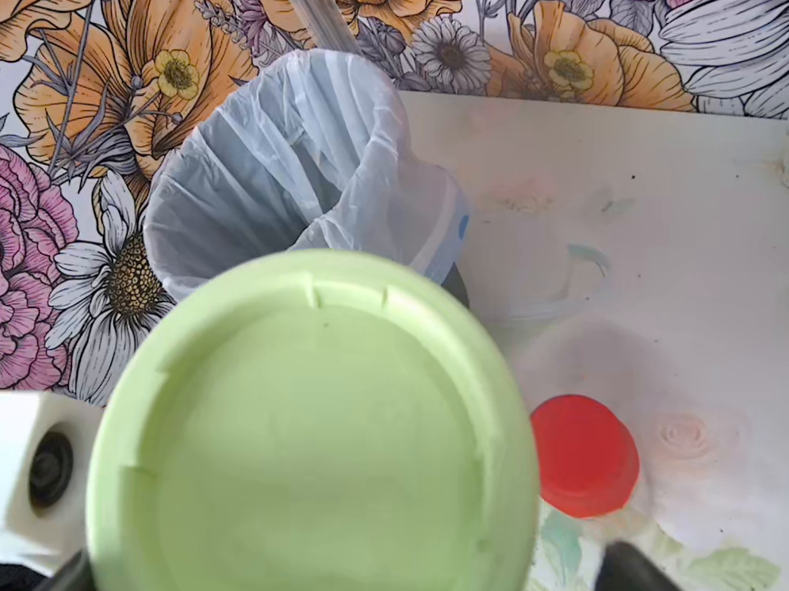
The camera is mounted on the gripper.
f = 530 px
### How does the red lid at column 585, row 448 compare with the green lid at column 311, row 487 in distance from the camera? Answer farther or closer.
Farther.

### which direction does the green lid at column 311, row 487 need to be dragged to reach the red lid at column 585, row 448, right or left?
Right.

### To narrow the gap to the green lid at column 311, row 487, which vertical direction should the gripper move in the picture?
Up.

